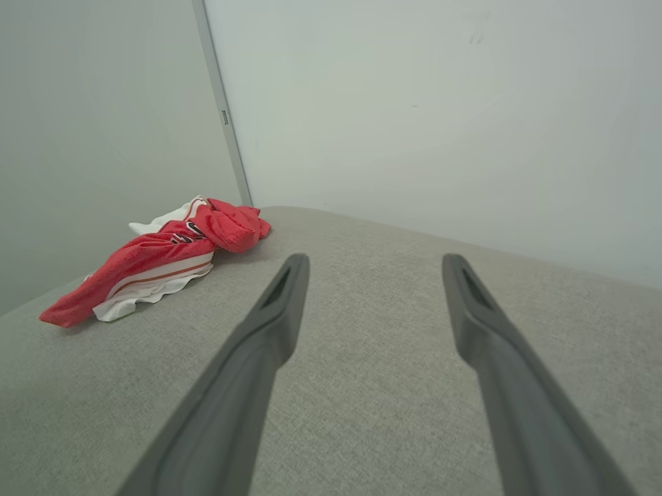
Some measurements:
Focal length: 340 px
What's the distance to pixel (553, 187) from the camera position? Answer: 46.5 cm.
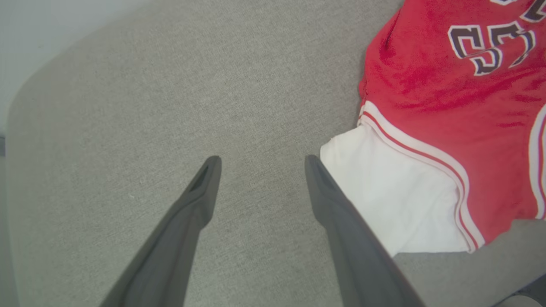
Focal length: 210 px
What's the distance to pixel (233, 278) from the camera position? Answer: 19.5 cm.
